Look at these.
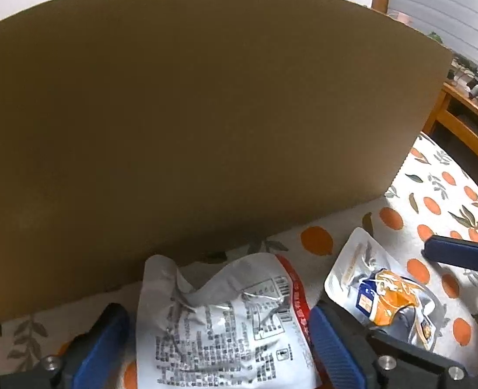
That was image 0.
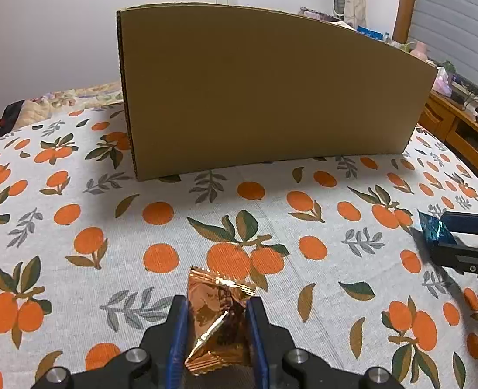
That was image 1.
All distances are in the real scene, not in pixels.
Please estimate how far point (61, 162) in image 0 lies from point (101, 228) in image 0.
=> 32 mm
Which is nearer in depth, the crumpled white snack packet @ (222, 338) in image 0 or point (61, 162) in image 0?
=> point (61, 162) in image 0
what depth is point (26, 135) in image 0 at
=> 49 mm
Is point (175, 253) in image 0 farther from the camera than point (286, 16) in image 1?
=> no
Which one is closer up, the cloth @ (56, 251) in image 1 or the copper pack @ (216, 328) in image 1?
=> the copper pack
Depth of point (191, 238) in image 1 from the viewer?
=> 155 mm
